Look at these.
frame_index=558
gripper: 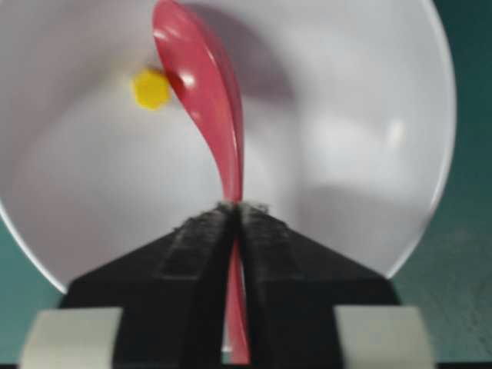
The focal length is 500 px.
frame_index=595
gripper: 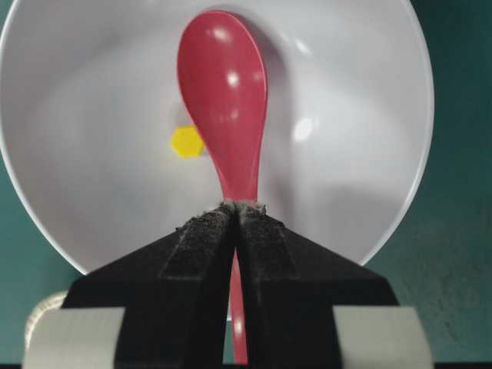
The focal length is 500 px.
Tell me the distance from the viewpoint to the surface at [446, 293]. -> 25.0 cm.
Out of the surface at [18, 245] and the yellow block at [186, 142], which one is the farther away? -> The surface at [18, 245].
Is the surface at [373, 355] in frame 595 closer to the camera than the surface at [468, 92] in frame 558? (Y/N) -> Y.
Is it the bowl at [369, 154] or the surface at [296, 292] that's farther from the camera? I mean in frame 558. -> The bowl at [369, 154].
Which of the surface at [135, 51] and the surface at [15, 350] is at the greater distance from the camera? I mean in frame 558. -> The surface at [15, 350].
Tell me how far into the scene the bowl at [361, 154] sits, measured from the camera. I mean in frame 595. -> 19.3 cm.
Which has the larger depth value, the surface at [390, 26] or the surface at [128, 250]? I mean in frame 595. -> The surface at [128, 250].
